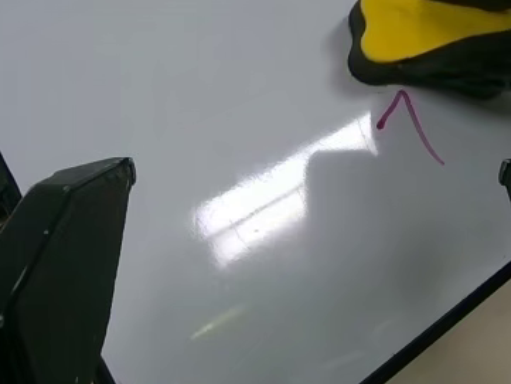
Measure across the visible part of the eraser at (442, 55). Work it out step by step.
True size ≈ 3.3 cm
Edge pixels: (438, 86), (449, 5)
Size in the image = sqrt((449 - 438)^2 + (86 - 5)^2) = 82 px
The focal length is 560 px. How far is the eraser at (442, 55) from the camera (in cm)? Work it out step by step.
Distance = focal length * true size / size in the image = 560 * 3.3 / 82 = 22.5 cm
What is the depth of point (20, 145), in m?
0.173
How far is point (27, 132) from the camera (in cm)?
17.6
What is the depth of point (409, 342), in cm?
17.4
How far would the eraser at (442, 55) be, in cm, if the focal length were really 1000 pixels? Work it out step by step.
Distance = focal length * true size / size in the image = 1000 * 3.3 / 82 = 40.2 cm
